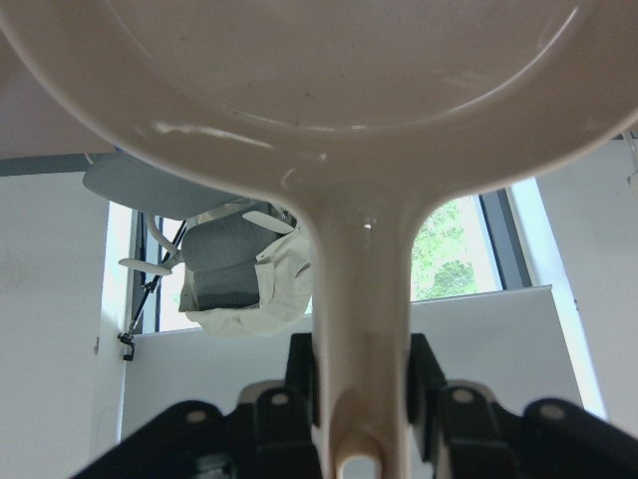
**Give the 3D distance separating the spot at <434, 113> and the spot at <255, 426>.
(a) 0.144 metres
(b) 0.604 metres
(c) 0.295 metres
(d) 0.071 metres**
(a)

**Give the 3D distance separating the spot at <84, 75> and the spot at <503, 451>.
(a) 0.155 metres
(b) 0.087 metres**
(a)

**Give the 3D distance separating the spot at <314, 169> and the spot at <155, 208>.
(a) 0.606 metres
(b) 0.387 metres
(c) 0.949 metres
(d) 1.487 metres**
(d)

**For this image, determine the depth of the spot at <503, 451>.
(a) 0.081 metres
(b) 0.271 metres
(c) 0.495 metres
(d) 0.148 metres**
(a)

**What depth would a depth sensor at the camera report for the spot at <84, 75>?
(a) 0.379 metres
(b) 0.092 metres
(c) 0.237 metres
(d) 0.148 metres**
(d)

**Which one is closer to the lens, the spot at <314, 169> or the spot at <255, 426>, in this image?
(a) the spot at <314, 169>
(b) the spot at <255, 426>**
(b)

